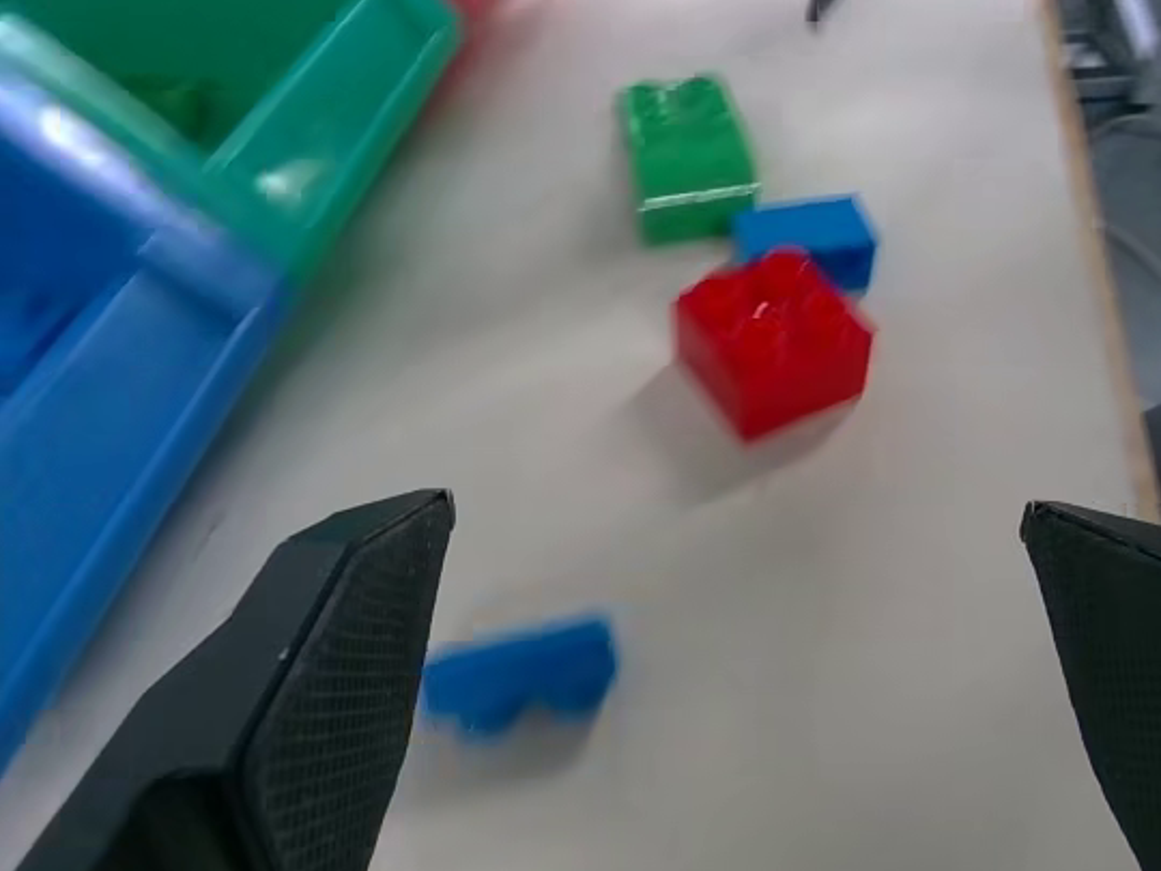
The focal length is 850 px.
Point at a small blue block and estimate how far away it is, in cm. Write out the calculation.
Pixel: (830, 226)
Edges: (733, 223), (875, 247)
Apparent size = √((875 - 733)² + (247 - 223)²) = 144 px
True size ≈ 3.6 cm
Depth = focal length × true size / apparent size = 850 × 3.6 / 144 = 21.2 cm
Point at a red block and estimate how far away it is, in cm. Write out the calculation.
Pixel: (772, 340)
Edges: (693, 373), (854, 307)
Apparent size = √((854 - 693)² + (373 - 307)²) = 174 px
True size ≈ 3.9 cm
Depth = focal length × true size / apparent size = 850 × 3.9 / 174 = 19.1 cm
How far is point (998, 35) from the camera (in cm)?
29.6
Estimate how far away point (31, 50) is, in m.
0.157
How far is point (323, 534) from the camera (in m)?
0.081
